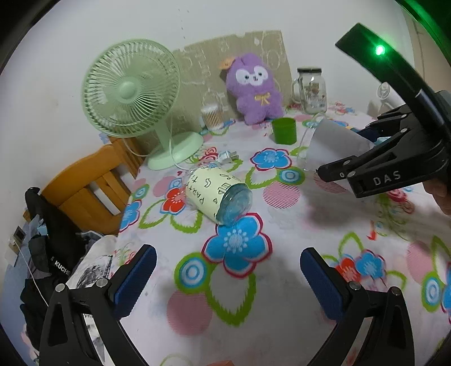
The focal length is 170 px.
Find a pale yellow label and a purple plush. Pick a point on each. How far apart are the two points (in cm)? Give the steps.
Pale yellow label: pixel (207, 186), depth ≈ 20.3 cm
Purple plush: pixel (249, 80), depth ≈ 38.5 cm
Gap across the image ≈ 30.9 cm
Depth gap = 38.5 - 20.3 = 18.2 cm
Straight-line distance = √(gap across the image² + depth gap²) = √(30.9² + 18.2²) = 35.9 cm
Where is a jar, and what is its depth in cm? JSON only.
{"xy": [310, 82], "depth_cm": 35.4}
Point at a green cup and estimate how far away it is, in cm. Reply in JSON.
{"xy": [284, 127], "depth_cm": 30.8}
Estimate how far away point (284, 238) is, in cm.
19.4
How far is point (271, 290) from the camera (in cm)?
15.5
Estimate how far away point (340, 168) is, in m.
0.133
